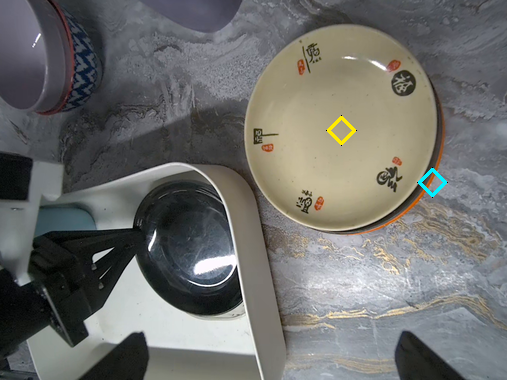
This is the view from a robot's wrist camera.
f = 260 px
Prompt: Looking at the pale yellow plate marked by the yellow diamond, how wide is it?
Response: 15.9 centimeters

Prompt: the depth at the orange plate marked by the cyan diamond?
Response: 21.6 centimeters

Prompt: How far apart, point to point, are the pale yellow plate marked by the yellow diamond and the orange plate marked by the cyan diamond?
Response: 8.7 centimeters

